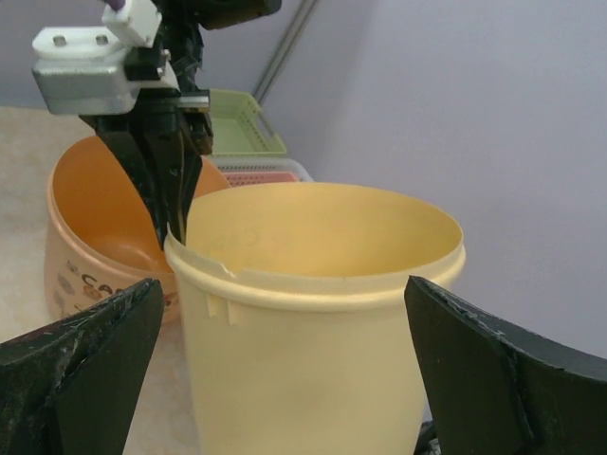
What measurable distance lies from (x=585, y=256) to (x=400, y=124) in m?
0.403

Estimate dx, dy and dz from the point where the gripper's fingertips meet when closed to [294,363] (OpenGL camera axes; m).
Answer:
(0.002, -0.064, -0.107)

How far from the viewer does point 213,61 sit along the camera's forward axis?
995mm

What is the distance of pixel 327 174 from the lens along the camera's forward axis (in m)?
1.002

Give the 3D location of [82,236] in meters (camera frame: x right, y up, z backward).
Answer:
(-0.337, -0.014, -0.615)

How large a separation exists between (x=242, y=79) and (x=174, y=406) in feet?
2.669

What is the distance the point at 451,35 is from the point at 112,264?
68.8 centimetres

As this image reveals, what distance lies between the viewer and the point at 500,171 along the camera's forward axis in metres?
0.713

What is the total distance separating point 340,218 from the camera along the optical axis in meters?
0.413

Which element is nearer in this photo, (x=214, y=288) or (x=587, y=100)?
(x=214, y=288)

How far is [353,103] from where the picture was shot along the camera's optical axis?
0.922m

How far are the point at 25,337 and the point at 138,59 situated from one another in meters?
0.150

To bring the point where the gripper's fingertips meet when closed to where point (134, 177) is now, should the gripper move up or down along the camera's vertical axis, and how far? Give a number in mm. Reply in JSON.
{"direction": "up", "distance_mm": 56}

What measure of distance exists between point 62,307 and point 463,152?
2.284ft

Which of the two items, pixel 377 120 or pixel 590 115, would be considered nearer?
pixel 590 115

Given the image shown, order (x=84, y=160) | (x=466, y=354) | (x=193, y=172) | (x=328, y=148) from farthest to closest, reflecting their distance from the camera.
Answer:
(x=328, y=148) > (x=84, y=160) > (x=193, y=172) > (x=466, y=354)

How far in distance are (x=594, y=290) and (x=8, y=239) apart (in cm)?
91.2

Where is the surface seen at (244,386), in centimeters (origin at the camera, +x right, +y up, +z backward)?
(-4.0, -10.6, -27.1)

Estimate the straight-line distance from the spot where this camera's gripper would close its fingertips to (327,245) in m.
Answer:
0.270

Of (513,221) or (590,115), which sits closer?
(590,115)

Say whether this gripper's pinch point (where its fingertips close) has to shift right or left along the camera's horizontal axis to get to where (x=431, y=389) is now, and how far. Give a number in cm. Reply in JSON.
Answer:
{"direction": "right", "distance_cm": 4.6}

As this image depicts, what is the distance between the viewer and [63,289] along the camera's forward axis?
50.3cm

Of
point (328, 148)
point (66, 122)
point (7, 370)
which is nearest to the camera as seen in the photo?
point (7, 370)

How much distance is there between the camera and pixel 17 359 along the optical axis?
0.074 metres

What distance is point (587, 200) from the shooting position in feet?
2.063

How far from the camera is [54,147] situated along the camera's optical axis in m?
0.773

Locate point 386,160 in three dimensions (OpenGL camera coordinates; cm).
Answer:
(17.5, 14.1, -87.4)
